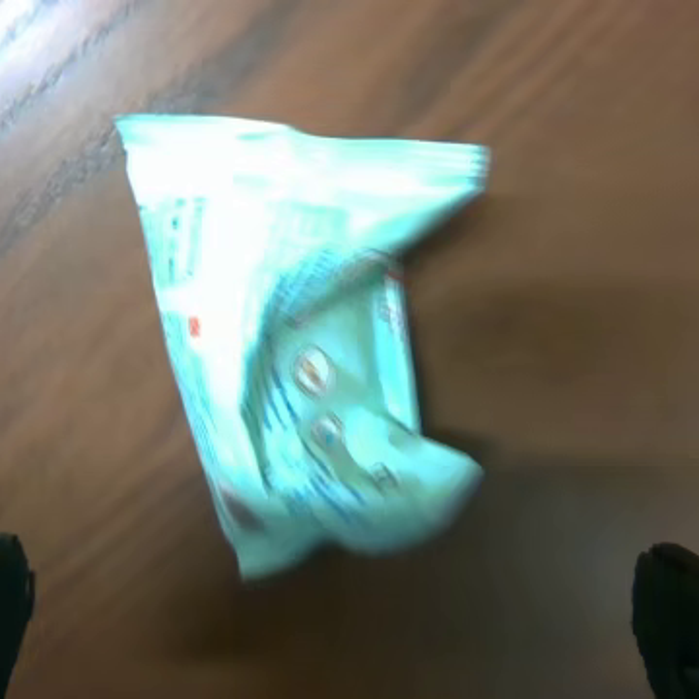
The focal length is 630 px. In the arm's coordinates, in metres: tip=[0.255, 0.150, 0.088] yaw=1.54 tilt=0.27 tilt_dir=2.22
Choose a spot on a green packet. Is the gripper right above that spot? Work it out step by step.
Green packet: pixel (284, 212)
Where the gripper would land: (276, 428)
Error right in the image ≈ 0.001 m
Error up in the image ≈ 0.049 m
Image right, in the arm's axes = (cos(yaw), sin(yaw)) = (cos(1.54), sin(1.54)) = (0.031, 1.000)
Image up, in the arm's axes = (-sin(yaw), cos(yaw)) = (-1.000, 0.031)
Move = error right × image right + error up × image up = 0.001 × (0.031, 1.000) + 0.049 × (-1.000, 0.031) = (-0.049, 0.003) m
Goal = tip + move = (0.255, 0.150) + (-0.049, 0.003) = (0.206, 0.153) m
Length of the move = √((-0.049)² + 0.003²) = 0.049 m
Lined up (within 0.02 m)? 0.049 ≥ 0.02, so no
